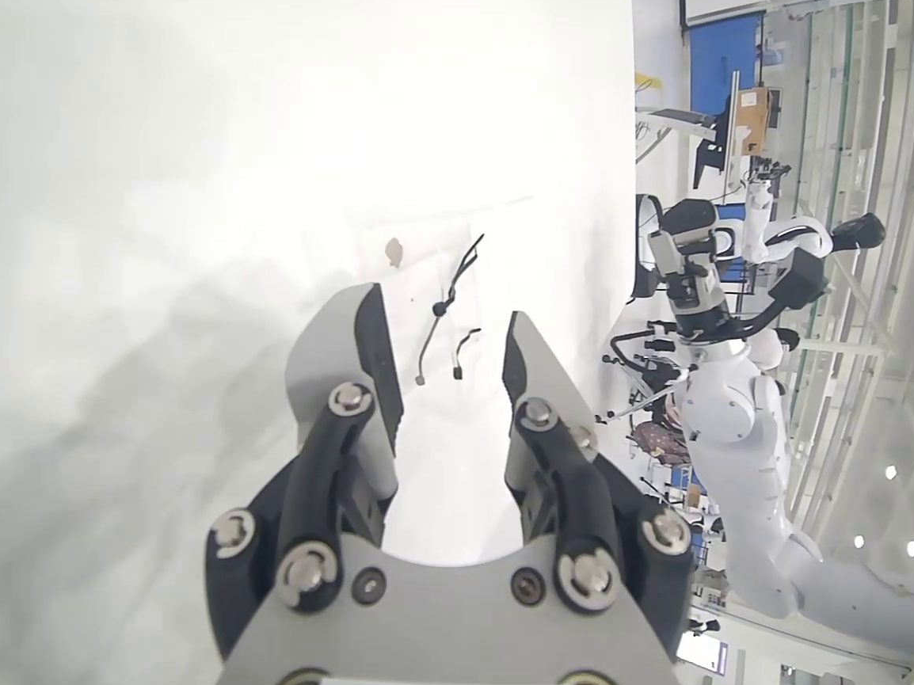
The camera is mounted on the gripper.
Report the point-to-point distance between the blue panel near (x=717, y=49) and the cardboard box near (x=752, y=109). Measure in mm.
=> about 3305 millimetres
